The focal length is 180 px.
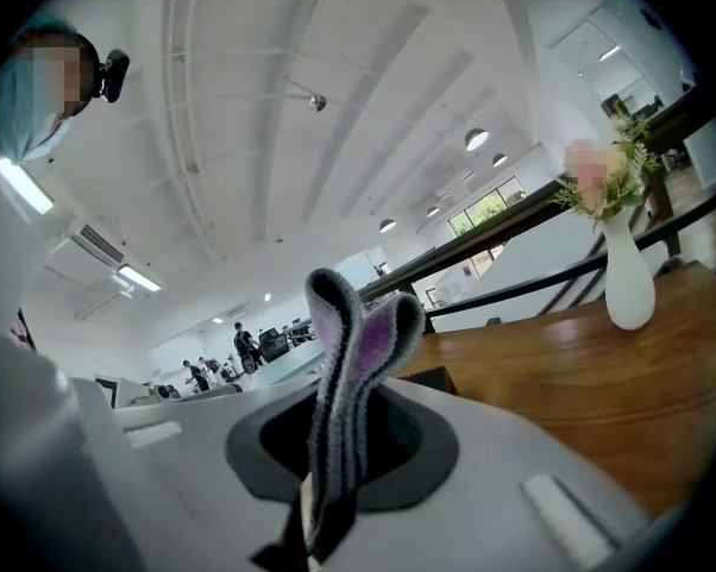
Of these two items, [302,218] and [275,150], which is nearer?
[275,150]

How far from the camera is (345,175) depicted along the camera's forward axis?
14.185 feet

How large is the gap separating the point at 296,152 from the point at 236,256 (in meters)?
3.634

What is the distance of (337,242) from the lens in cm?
590.3

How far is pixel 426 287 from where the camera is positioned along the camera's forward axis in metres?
5.958

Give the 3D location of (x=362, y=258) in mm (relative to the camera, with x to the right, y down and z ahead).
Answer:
(143, -924, 6040)

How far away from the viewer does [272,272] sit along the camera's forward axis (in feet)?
17.238

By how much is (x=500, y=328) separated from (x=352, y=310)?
659mm

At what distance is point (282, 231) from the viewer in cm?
531.9

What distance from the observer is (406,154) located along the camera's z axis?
4157mm

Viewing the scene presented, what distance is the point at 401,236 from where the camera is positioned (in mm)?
6265

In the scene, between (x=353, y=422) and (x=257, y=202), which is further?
(x=257, y=202)

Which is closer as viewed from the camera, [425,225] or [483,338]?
[483,338]

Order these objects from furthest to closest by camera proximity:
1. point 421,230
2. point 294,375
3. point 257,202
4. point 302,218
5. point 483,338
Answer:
point 421,230 → point 302,218 → point 257,202 → point 294,375 → point 483,338

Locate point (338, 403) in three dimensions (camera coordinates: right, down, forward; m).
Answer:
(-0.009, 0.056, 0.076)

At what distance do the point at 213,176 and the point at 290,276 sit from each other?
3.491 m

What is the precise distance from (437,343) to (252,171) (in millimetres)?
4094

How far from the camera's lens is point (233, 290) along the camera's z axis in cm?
483.2

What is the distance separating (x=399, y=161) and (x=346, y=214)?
2355mm

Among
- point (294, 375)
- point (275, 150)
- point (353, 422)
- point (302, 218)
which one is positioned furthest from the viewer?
point (302, 218)

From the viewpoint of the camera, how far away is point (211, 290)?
15.011ft

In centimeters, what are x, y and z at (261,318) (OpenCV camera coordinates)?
(-312.7, 103.6, 533.1)

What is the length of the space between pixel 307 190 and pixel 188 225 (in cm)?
295.6
